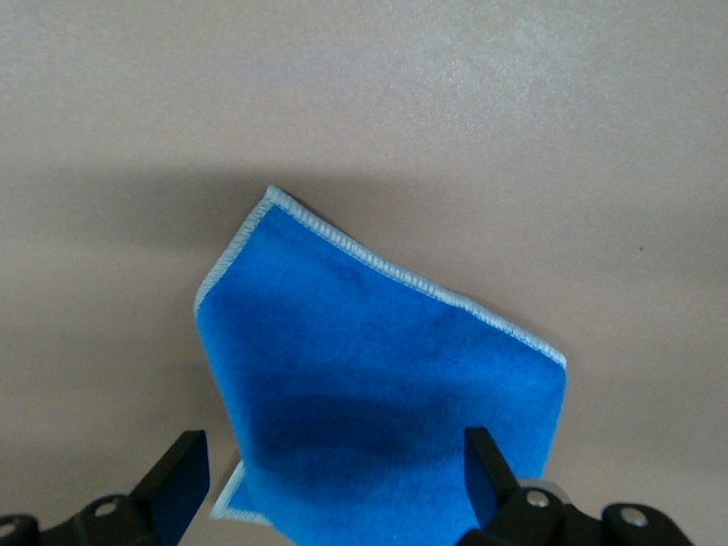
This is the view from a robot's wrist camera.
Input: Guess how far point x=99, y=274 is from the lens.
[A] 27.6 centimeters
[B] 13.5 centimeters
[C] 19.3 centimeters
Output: C
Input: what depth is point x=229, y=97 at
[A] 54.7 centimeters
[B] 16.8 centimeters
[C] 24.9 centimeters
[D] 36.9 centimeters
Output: B
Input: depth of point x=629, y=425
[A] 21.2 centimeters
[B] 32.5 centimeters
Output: A
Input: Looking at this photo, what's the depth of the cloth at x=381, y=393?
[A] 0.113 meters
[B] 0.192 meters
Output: B
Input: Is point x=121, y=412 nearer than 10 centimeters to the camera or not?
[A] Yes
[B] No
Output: B
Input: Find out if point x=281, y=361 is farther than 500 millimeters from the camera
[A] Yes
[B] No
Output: B
